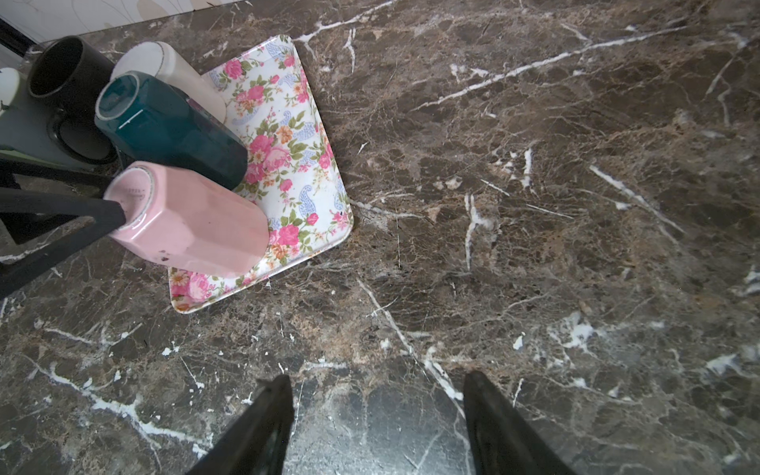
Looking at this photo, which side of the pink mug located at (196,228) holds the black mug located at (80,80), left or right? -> Left
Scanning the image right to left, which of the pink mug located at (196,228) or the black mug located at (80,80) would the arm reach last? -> The black mug
